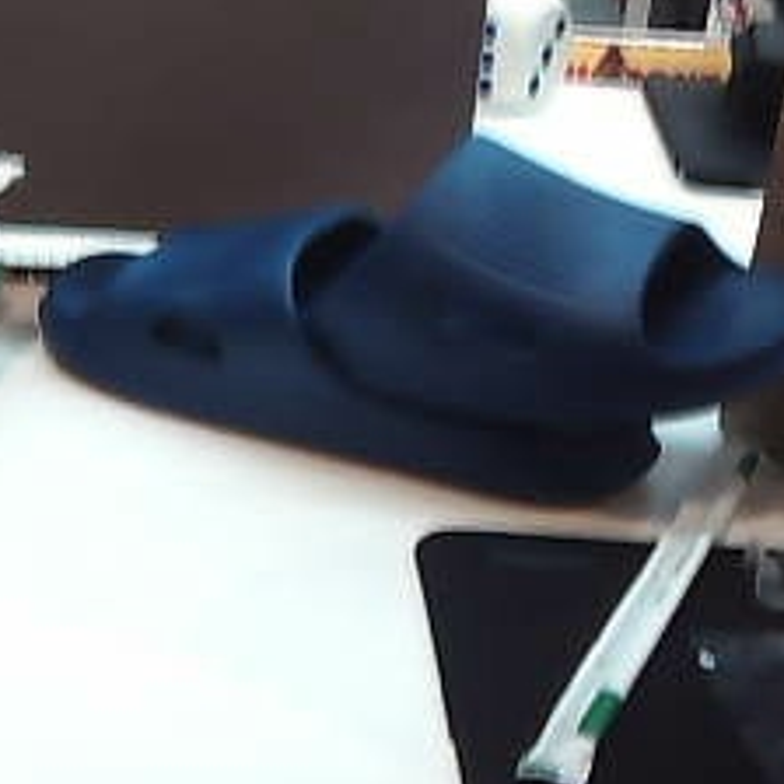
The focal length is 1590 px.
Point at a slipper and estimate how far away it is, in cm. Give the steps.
Pixel: (530, 299)
Opposite edges: (375, 241), (741, 393)
Apparent span = √((741 - 375)² + (393 - 241)²) = 396 px
True span ≈ 14.0 cm
Distance = focal length × true span / apparent span = 1590 × 14.0 / 396 = 56.2 cm
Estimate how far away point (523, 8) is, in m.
1.164
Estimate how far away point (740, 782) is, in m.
0.437
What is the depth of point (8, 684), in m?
0.476
